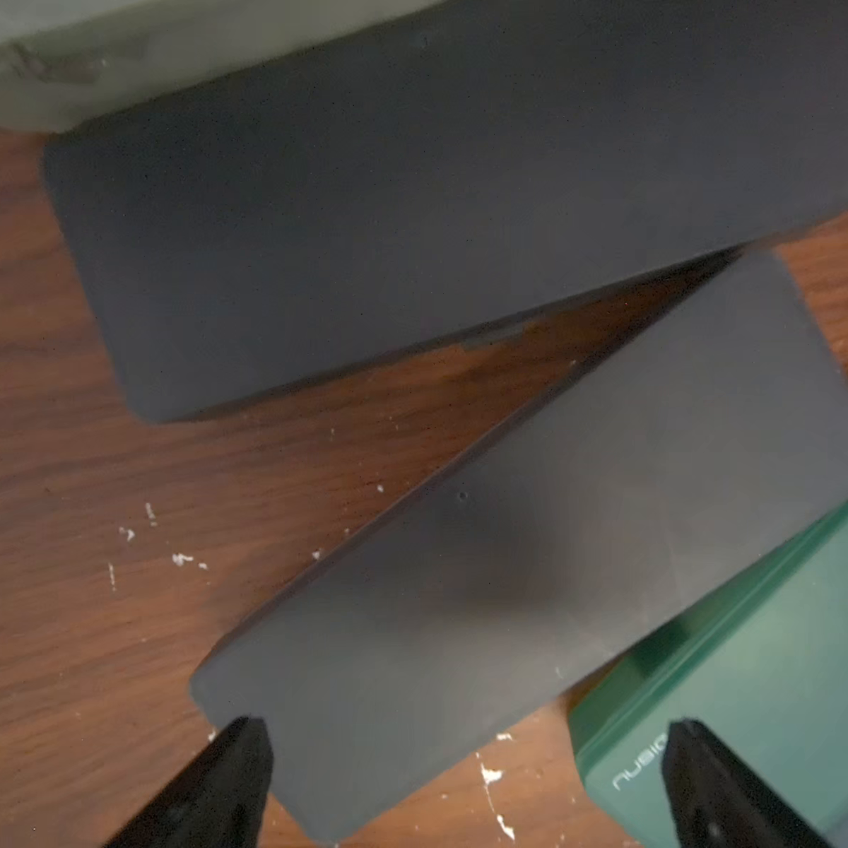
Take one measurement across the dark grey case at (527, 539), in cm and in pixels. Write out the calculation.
Actual size ≈ 6.8 cm
Opposite edges: (467, 451), (609, 659)
Apparent size = √((609 - 467)² + (659 - 451)²) = 252 px
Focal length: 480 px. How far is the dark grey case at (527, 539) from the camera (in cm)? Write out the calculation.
Distance = focal length · actual size / apparent size = 480 · 6.8 / 252 = 13.0 cm
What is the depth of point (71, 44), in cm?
8.4
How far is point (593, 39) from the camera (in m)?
0.115
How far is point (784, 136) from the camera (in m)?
0.118
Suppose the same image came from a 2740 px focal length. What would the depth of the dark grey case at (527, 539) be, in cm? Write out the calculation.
Distance = focal length · actual size / apparent size = 2740 · 6.8 / 252 = 73.9 cm
